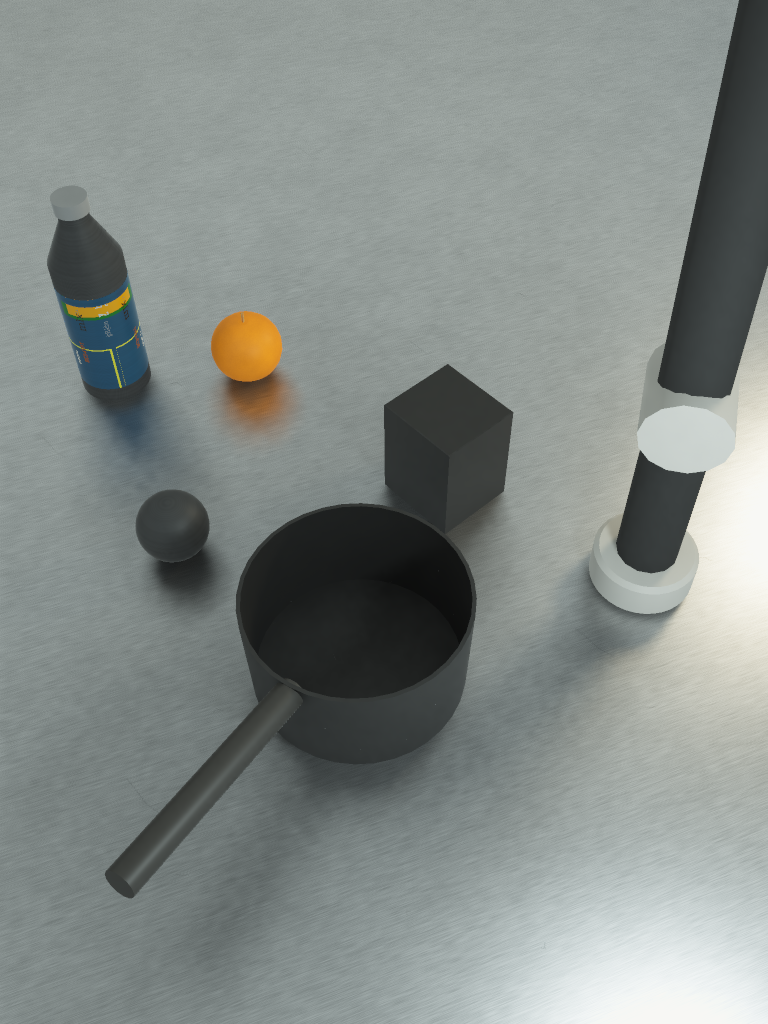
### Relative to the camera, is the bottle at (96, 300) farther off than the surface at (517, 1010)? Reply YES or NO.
YES

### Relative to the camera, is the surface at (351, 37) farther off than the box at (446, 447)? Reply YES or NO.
YES

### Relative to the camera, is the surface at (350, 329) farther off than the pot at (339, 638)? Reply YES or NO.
YES

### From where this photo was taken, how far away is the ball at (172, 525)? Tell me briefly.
Its depth is about 87.2cm.

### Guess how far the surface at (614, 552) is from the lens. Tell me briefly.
It's about 87.4cm away.

